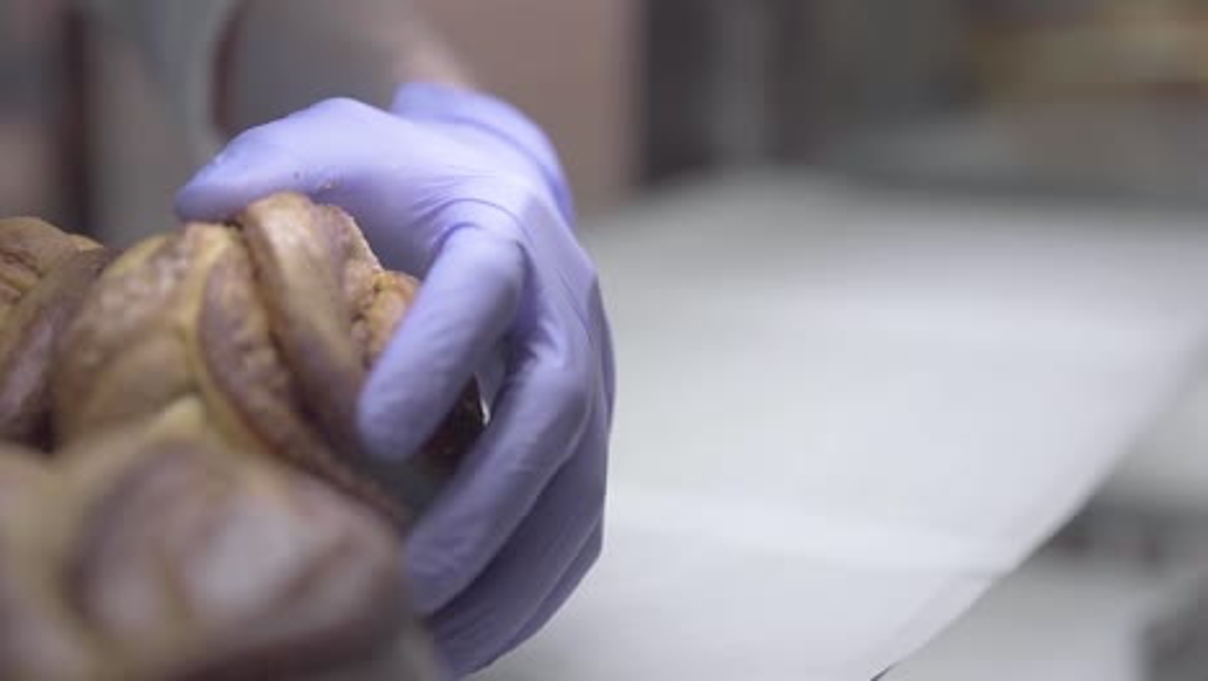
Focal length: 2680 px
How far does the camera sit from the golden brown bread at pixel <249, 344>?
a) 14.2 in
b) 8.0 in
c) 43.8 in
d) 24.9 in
d) 24.9 in
